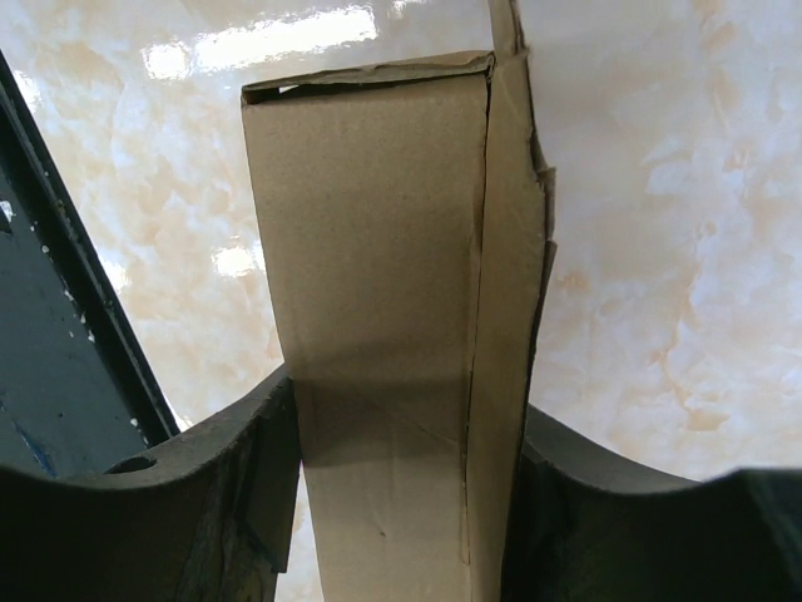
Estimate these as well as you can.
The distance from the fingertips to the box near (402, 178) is 6.7cm.
